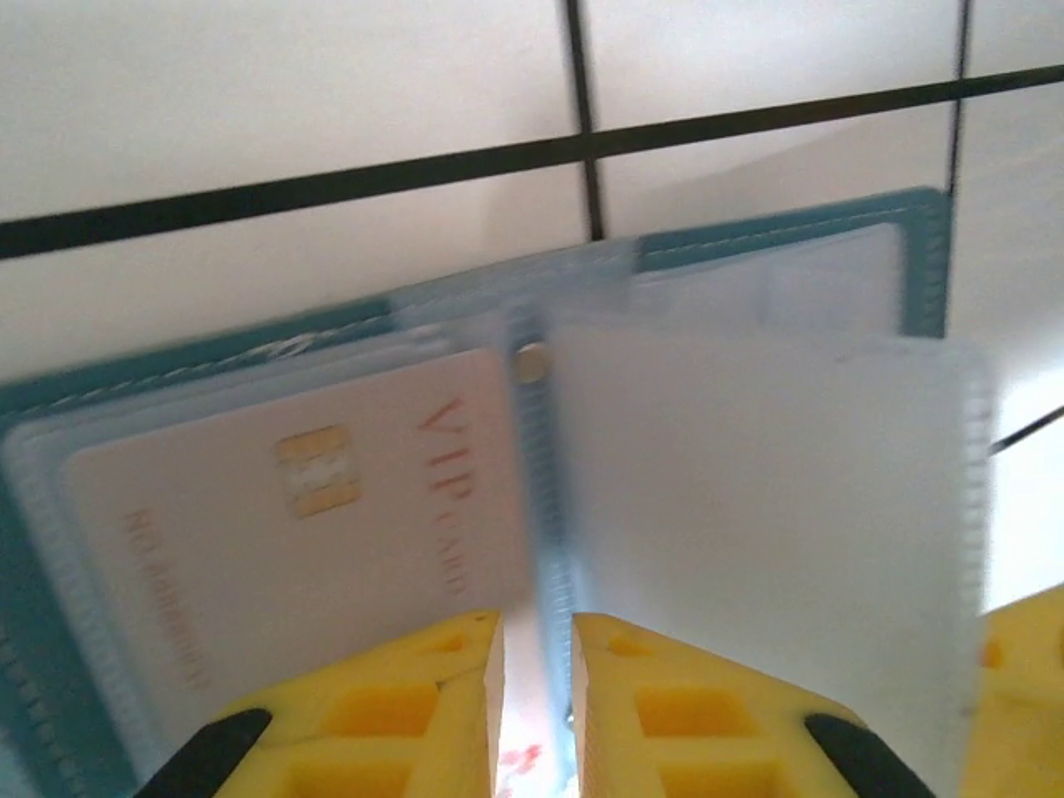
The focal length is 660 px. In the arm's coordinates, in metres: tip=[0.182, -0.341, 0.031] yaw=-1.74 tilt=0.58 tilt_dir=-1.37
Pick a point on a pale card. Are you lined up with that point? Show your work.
Pale card: at (300, 532)
Where the gripper would land: (493, 597)
Gap right in the image ≈ -0.028 m
Gap up in the image ≈ 0.017 m
Image right, in the arm's axes = (cos(yaw), sin(yaw)) = (cos(-1.74), sin(-1.74)) = (-0.168, -0.986)
Image up, in the arm's axes = (-sin(yaw), cos(yaw)) = (0.986, -0.168)
Move = gap right · image right + gap up · image up = -0.028 · (-0.168, -0.986) + 0.017 · (0.986, -0.168) = (0.021, 0.025) m
Target = tip + move = (0.182, -0.341) + (0.021, 0.025) = (0.203, -0.316) m
Length of the move = √(0.021² + 0.025²) = 0.033 m
Lined up (within 0.02 m)? 0.033 ≥ 0.02, so no
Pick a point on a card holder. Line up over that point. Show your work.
Card holder: at (755, 235)
Where the gripper would land: (493, 597)
Gap right in the image ≈ 0.058 m
Gap up in the image ≈ 0.056 m
Image right, in the arm's axes = (cos(yaw), sin(yaw)) = (cos(-1.74), sin(-1.74)) = (-0.168, -0.986)
Image up, in the arm's axes = (-sin(yaw), cos(yaw)) = (0.986, -0.168)
Move = gap right · image right + gap up · image up = 0.058 · (-0.168, -0.986) + 0.056 · (0.986, -0.168) = (0.045, -0.067) m
Target = tip + move = (0.182, -0.341) + (0.045, -0.067) = (0.227, -0.408) m
Length of the move = √(0.045² + (-0.067)²) = 0.081 m
Lined up already (within 0.02 m)? 0.081 ≥ 0.02, so no
